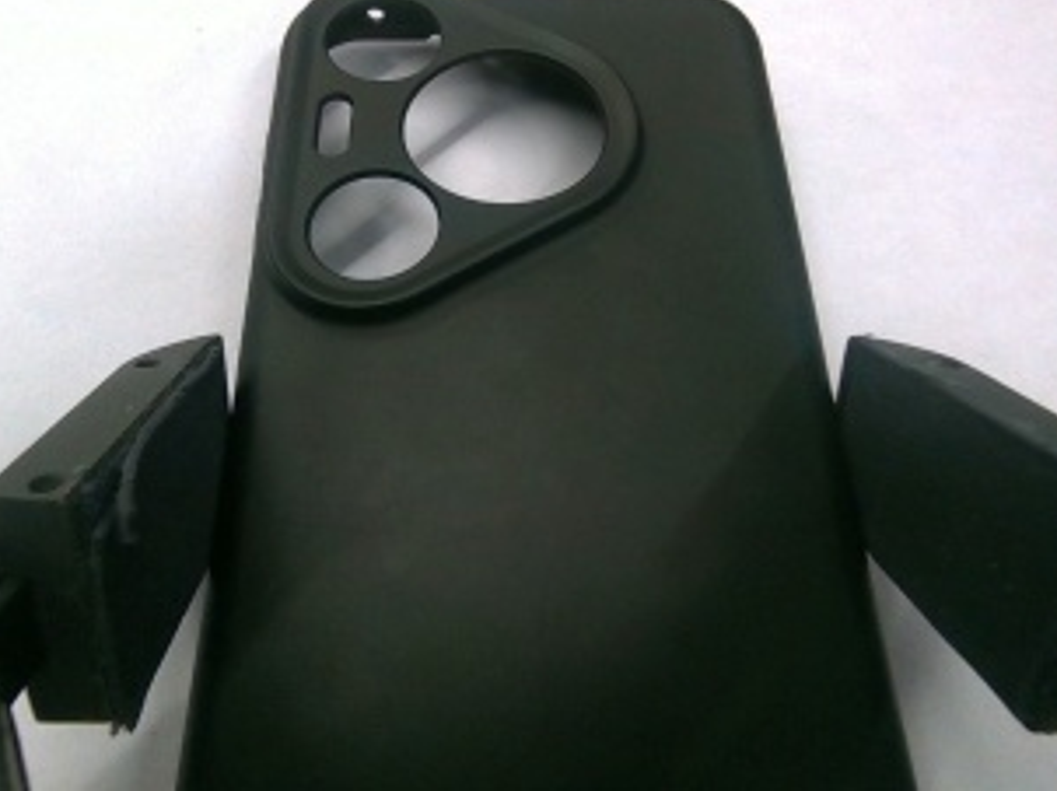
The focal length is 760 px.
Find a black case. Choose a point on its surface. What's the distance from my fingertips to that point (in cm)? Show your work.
Where the fingertips would meet: pixel (519, 384), depth ≈ 11.2 cm
Black case: pixel (540, 589), depth ≈ 8.0 cm
Forward = object depth − fingertip depth = 8.0 − 11.2 = -3.2 cm
Right of the fingertips ≈ -0.1 cm
Down from the fingertips ≈ 2.1 cm
Total distance = √(forward² + right² + down²) = √((-3.2)² + (-0.1)² + 2.1²) = 3.8 cm
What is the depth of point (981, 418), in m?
0.07
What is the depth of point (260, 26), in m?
0.14
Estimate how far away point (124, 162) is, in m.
0.13
